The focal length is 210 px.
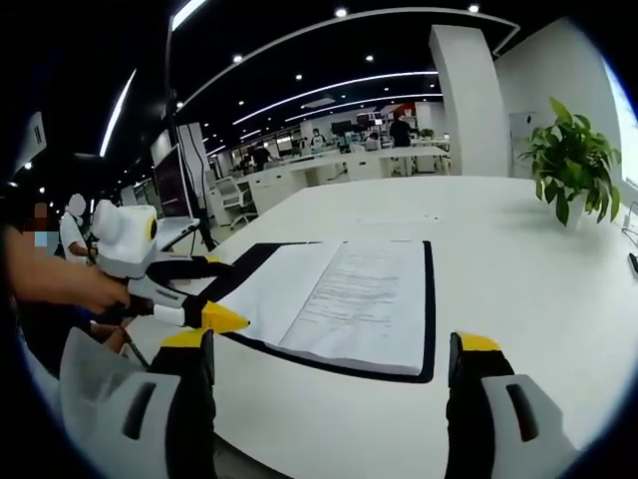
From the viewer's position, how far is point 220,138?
202.44 inches

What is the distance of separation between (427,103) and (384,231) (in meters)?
6.829

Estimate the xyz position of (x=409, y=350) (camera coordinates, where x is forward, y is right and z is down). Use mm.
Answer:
(206, 93, 120)

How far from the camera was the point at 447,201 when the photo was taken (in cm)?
62.0

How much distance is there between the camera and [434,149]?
2.359 metres

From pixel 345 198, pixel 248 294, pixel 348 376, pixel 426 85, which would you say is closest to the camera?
pixel 348 376

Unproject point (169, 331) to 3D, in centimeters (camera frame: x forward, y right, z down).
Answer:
(32.0, -32.8, 18.0)

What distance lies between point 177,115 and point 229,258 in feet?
15.860

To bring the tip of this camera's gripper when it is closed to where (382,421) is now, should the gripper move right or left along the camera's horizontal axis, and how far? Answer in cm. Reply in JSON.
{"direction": "right", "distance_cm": 5.1}

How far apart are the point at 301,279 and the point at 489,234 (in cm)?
44.5

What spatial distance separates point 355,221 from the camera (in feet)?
2.027

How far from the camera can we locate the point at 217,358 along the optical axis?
0.844ft

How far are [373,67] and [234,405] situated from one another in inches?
219.05

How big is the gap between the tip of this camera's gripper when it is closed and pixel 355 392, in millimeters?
121

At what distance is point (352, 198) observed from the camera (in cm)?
84.1

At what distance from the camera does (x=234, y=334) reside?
0.990 ft

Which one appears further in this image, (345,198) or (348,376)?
(345,198)

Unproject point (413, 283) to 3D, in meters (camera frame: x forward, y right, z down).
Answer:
(0.308, 0.135, 0.060)

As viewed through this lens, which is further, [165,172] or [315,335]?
[165,172]

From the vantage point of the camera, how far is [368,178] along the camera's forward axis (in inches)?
90.98

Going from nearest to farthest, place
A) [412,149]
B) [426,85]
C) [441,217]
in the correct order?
[441,217], [412,149], [426,85]

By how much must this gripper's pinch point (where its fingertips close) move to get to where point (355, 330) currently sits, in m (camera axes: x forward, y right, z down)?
(0.129, 0.032, 0.048)

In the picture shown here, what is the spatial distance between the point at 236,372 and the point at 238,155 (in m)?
6.522

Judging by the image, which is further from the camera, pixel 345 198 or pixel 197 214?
pixel 345 198

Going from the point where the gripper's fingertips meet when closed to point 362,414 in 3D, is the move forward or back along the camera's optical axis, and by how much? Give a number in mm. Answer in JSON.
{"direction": "forward", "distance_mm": 38}

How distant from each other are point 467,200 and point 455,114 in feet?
7.338

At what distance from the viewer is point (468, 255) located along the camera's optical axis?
34.7cm
